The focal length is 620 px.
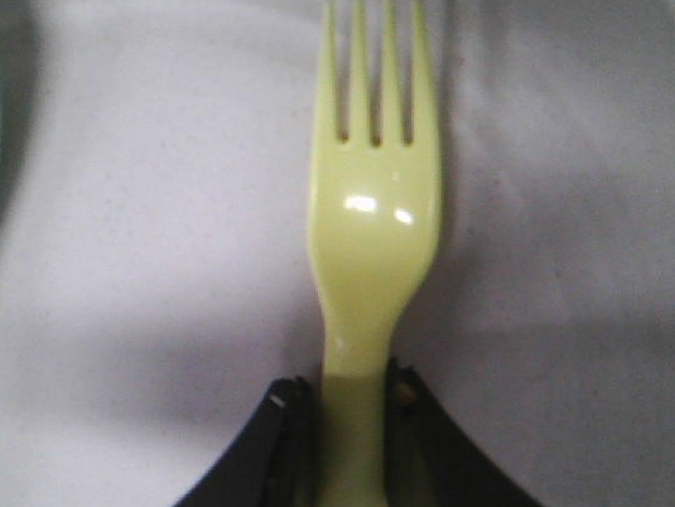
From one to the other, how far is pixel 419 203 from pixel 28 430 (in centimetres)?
9.5

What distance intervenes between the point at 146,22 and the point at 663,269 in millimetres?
102

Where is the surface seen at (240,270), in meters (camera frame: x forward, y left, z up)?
(0.124, 0.019, -0.003)

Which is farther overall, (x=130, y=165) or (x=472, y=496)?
(x=130, y=165)

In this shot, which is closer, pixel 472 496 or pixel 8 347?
pixel 472 496

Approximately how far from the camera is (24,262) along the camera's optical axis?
12.6 centimetres

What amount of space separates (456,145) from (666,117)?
3.3cm

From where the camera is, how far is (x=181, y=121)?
11.9 centimetres

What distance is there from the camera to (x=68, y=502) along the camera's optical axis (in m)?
0.134

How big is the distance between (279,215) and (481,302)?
42 mm

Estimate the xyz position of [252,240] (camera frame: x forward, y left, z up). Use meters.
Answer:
(0.123, 0.017, 0.003)

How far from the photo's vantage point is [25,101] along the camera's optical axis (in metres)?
0.119

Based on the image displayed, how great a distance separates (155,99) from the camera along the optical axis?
119 millimetres

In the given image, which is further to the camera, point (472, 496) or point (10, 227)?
point (10, 227)

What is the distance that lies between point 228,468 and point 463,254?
0.059 metres

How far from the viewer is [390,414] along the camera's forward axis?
0.348 feet

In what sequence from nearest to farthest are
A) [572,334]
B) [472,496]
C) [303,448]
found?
[472,496] < [303,448] < [572,334]

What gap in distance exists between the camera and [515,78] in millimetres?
107

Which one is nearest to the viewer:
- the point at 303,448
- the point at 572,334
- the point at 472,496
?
the point at 472,496

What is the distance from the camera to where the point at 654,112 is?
9.8 cm

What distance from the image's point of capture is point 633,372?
0.375 feet

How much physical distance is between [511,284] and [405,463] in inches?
1.66

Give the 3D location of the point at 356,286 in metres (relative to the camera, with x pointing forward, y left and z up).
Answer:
(0.108, -0.003, -0.006)
